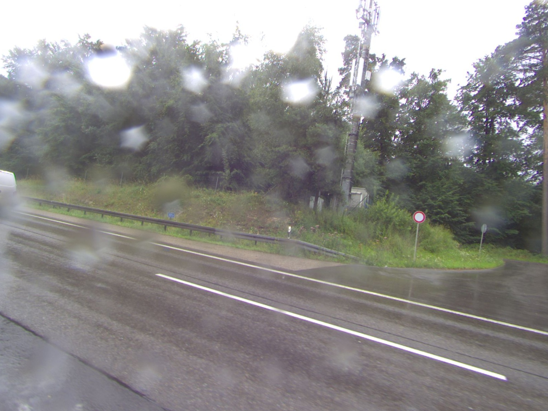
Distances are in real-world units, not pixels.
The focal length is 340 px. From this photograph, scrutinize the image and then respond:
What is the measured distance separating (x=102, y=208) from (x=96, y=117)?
16501 millimetres

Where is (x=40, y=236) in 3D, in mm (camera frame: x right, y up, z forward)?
(-7090, -899, 9994)

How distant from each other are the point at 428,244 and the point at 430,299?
14.3 m

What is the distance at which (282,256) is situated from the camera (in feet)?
49.3

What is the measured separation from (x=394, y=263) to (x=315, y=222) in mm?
4969

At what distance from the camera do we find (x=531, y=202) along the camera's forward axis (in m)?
42.1

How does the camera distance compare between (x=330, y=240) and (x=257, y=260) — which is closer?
(x=257, y=260)

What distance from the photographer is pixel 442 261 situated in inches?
716

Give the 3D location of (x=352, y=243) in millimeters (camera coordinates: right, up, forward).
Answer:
(4227, -1983, 18436)

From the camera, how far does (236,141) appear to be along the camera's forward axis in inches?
1033

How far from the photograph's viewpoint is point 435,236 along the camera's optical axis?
23190 mm

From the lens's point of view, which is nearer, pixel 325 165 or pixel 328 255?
pixel 328 255

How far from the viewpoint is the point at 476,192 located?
43165mm

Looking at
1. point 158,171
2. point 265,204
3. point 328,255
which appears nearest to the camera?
point 328,255

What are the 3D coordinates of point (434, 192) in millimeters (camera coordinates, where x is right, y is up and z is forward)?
(19903, 1548, 43044)

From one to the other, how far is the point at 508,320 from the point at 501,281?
8121mm

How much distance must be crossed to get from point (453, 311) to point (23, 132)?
52.3 metres

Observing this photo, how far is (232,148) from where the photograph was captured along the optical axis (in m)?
25.7

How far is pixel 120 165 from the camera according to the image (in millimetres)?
30160

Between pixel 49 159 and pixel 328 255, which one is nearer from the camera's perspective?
pixel 328 255

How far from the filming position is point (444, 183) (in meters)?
41.7

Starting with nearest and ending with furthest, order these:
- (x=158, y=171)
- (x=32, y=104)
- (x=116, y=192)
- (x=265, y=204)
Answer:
(x=265, y=204) → (x=116, y=192) → (x=158, y=171) → (x=32, y=104)

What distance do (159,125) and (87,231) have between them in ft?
67.2
